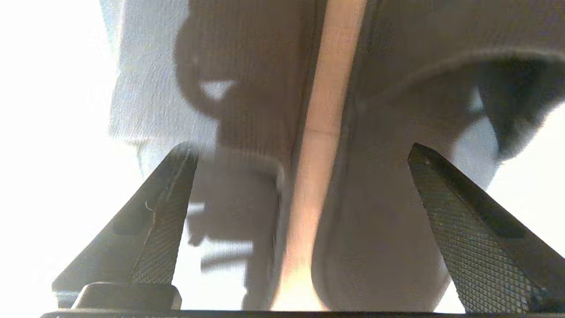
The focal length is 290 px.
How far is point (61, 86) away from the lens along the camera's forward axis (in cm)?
14.8

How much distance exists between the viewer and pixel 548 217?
16.4 centimetres

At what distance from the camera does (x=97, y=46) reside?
0.143m

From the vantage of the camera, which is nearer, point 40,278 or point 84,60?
point 84,60

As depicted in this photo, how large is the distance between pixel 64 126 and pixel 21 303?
0.119m

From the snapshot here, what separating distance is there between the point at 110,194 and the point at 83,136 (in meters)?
0.035

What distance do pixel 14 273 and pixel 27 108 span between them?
103 mm

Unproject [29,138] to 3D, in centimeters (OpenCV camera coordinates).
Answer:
(-13.9, -1.1, 15.4)

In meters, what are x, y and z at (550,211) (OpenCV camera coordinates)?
(0.155, 0.030, 0.163)

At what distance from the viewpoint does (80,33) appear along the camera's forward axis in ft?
0.466

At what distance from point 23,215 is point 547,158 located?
0.301 m

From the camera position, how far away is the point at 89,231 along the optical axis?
0.544 ft

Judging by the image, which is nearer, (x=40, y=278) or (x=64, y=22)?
(x=64, y=22)

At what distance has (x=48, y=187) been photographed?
160 mm

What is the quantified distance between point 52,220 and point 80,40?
104 mm

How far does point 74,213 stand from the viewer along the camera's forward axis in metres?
0.163

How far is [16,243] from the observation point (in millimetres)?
168

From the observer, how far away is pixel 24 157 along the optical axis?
156mm

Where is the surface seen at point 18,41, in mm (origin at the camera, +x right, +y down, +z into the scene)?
(-134, -60, 143)
